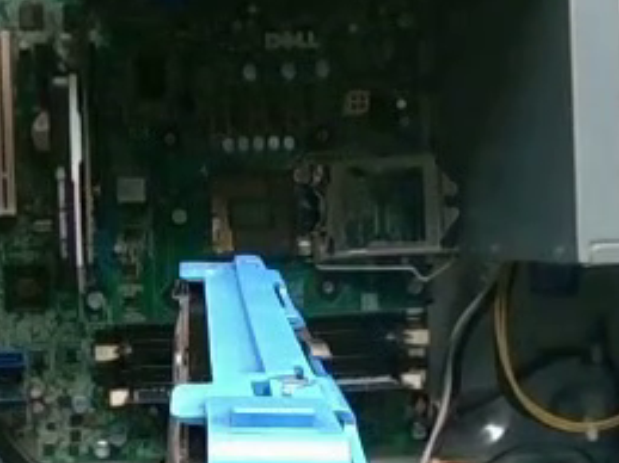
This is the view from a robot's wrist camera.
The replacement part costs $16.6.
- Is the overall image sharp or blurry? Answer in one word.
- Blurry
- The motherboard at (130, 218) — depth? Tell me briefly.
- Estimated at 451 mm.
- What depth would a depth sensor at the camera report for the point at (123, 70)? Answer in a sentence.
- That's 450 mm.
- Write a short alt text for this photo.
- A bright blue plastic part in front of a green circuit board inside a computer case.
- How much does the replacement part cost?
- The replacement part costs $16.6.
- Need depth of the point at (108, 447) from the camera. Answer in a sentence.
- It's 445 mm away.
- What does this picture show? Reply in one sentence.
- The picture shows the inside of a computer, with a green Dell motherboard, a metal-framed processor socket, memory slots, some cables and a bright blue plastic part in the foreground.
